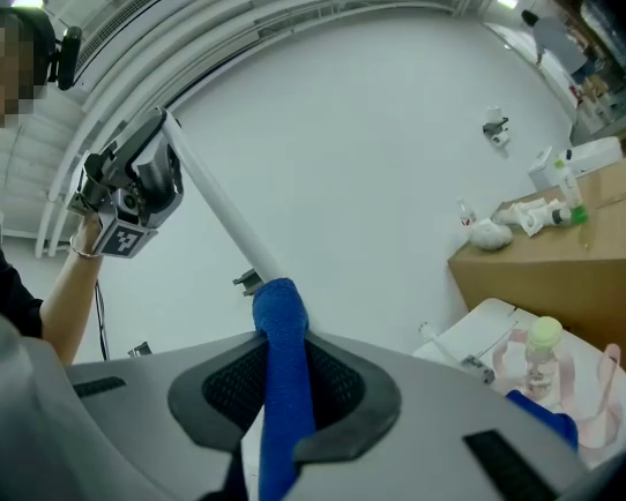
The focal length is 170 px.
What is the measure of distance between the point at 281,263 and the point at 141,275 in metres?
1.05

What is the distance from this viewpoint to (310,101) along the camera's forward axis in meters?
0.85

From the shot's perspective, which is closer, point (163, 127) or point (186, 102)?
point (163, 127)

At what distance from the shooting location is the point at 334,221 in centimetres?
81.0

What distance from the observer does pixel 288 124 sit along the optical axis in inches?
33.57

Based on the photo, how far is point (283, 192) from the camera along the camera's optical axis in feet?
2.73

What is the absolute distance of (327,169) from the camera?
2.705ft

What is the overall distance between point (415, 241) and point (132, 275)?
1824 millimetres

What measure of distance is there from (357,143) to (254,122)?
619 mm

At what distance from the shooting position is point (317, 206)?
0.82m

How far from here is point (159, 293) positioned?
2.813ft

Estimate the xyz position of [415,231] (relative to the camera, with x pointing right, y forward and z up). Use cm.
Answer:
(49.0, 78.3, 8.8)

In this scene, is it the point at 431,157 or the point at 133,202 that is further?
the point at 431,157

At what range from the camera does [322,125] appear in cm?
83.9

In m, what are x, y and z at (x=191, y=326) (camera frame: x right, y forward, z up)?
(-0.705, 0.833, -0.456)

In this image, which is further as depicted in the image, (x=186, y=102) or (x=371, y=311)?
(x=186, y=102)

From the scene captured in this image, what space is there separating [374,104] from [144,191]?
118.7 cm
